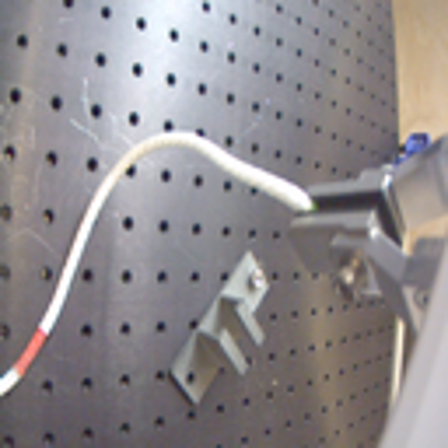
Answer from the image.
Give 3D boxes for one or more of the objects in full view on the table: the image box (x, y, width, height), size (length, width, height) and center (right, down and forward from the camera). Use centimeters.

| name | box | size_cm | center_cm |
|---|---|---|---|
| gray metal bracket | [172, 252, 98, 150] | [8.8, 3.2, 2.9] | [0.6, 5.5, 24.9] |

